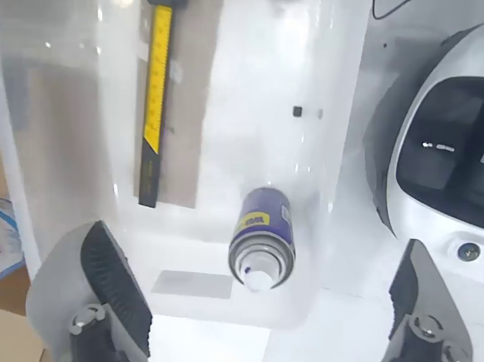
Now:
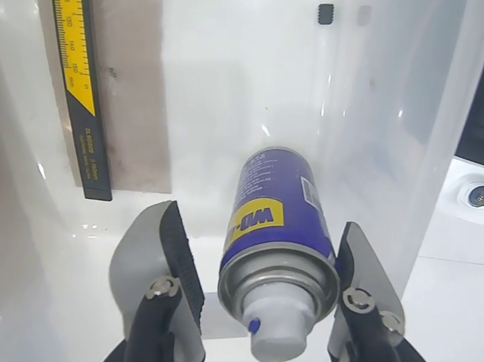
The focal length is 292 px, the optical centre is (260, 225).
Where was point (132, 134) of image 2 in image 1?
[177, 167]
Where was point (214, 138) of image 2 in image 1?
[229, 175]
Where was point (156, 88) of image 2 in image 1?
[196, 141]
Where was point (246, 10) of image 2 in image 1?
[255, 103]
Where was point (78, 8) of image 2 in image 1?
[160, 94]
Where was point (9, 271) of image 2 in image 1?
hidden
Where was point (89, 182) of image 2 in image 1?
[143, 194]
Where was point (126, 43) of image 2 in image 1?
[182, 114]
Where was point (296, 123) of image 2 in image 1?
[282, 170]
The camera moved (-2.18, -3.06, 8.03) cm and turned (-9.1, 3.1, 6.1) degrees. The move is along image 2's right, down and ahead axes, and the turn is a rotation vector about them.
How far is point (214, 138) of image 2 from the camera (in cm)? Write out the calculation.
Same point in image 1: (229, 175)
Lens distortion: small
With the camera's turn undone = (229, 175) rotated by (9.1, -3.1, -6.1) degrees = (203, 130)
Disparity in x = 203 - 214 = -11 px
Pixels from centre = 203 - 260 = -57 px
Depth = (focal length × move right - pixels from centre × move ahead) / disparity = (292 × (-2.18) - (-57) × 8.03) / (-11) = (-636.56 - (-457.71)) / (-11) = -178.85 / (-11) = 16.3 cm
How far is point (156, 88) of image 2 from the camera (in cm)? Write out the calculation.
Same point in image 1: (196, 141)
Lens distortion: small
With the camera's turn undone = (196, 141) rotated by (9.1, -3.1, -6.1) degrees = (163, 95)
Disparity in x = 163 - 156 = 7 px, too small to triangulate
Depth by eye ≈ 15.2 cm
